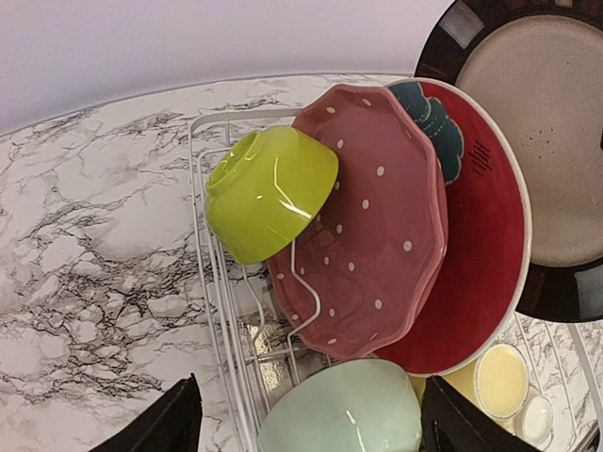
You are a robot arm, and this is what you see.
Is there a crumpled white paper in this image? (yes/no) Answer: no
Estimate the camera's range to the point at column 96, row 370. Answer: about 0.232 meters
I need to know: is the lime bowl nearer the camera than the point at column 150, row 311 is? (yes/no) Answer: yes
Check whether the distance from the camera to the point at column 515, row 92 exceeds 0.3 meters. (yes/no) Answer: no
